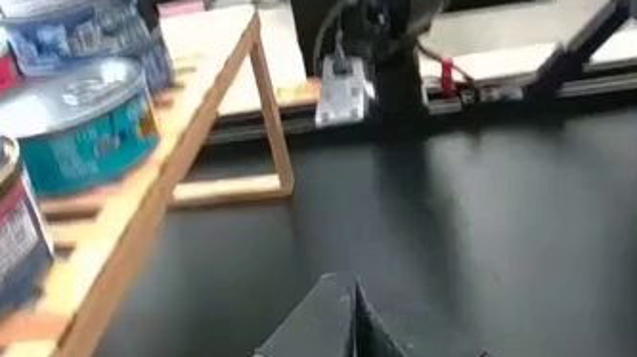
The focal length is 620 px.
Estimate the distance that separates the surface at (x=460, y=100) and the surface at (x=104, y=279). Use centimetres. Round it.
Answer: 47
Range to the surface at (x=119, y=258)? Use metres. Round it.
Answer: 0.23
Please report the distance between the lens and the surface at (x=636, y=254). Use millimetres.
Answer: 419
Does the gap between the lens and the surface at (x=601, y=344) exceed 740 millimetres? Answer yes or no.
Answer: No
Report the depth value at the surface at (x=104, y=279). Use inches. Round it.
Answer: 9
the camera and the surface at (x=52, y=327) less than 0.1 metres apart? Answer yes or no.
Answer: No
